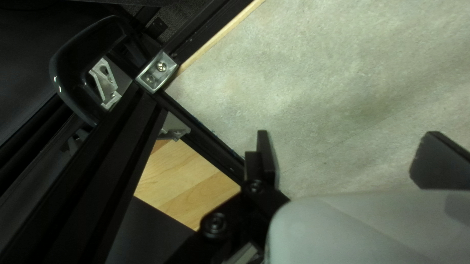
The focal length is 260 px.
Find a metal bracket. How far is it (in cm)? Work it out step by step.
Pixel: (160, 68)
Edge pixels: (144, 86), (171, 57)
Apparent size = √((171 − 144)² + (86 − 57)²) = 40 px
Real size ≈ 3.4 cm
Depth = focal length × real size / apparent size = 260 × 3.4 / 40 = 22.1 cm
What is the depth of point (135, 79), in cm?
22.1
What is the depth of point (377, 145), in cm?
29.1
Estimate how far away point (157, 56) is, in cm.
22.4
